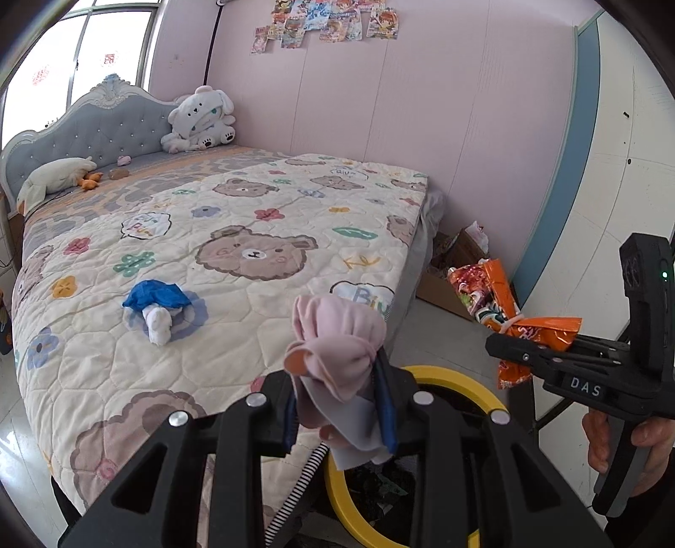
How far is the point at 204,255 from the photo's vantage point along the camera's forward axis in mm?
441

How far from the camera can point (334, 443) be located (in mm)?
92

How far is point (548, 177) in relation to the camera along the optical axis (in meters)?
1.074

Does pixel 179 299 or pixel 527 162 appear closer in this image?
pixel 179 299

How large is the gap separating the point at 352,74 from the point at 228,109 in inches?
42.45

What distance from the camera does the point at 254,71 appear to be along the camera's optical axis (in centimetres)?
152.9

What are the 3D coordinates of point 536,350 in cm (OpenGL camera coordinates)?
(13.7, -4.4, -13.6)

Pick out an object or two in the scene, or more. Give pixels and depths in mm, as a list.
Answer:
- quilt [237, 337]: 302 mm

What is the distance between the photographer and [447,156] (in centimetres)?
134.8

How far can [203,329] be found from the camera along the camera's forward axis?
299mm

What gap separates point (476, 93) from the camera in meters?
1.055

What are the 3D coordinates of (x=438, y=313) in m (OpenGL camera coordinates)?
(0.563, -0.147, -1.368)

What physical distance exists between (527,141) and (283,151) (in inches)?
68.88

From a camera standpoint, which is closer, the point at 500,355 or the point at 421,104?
the point at 500,355

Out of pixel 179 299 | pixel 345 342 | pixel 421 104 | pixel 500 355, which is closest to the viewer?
pixel 345 342

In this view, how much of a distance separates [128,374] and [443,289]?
1.441 metres

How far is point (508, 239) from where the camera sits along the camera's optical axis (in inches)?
54.58

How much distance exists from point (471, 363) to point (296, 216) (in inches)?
40.87
